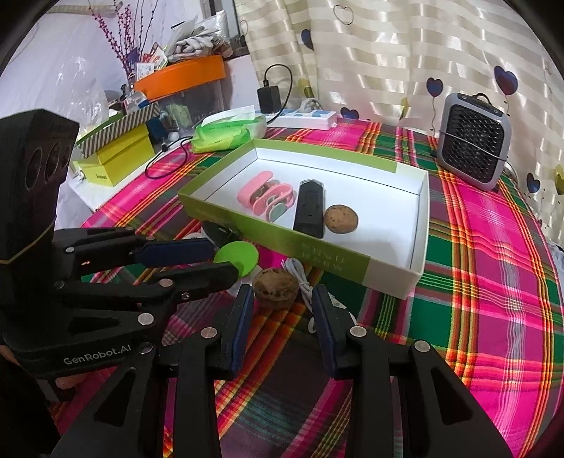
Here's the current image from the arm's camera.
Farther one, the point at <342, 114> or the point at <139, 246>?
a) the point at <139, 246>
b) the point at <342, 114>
b
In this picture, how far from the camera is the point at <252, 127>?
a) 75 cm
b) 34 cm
b
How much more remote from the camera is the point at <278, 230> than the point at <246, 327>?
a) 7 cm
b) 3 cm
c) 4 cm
a
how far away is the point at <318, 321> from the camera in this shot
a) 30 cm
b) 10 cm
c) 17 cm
b
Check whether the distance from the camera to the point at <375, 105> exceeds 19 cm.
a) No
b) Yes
b
